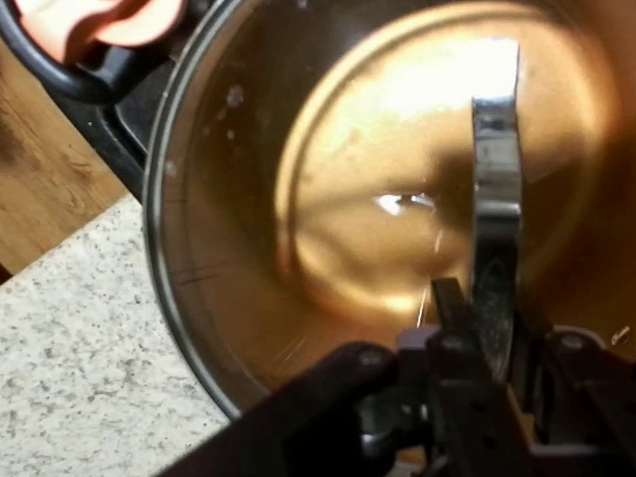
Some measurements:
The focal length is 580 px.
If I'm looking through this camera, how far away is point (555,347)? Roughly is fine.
about 12 centimetres

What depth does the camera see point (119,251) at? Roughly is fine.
about 44 centimetres

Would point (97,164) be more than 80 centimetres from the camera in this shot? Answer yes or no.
yes

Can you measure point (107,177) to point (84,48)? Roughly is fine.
about 126 centimetres

